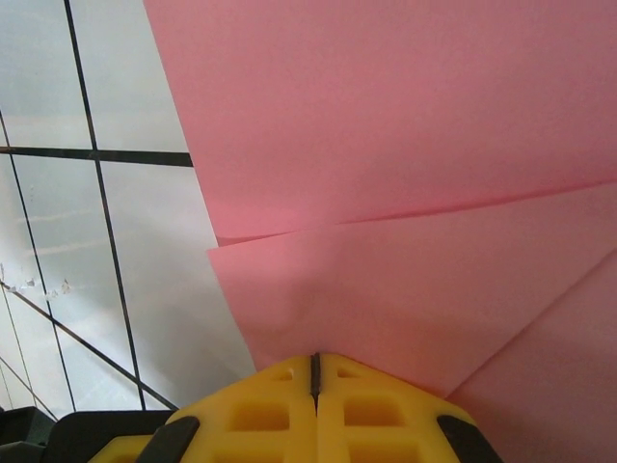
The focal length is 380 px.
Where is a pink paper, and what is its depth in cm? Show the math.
Position in the image: (418, 298)
Opposite edges: (413, 218), (439, 392)
Span in the image = √((439 - 413)² + (392 - 218)²) = 176 px
Real span ≈ 3.6 cm
Distance = focal length × real span / span in the image = 380 × 3.6 / 176 = 7.8 cm
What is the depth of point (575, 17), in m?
0.049
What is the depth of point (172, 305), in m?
0.134
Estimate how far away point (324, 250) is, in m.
0.085
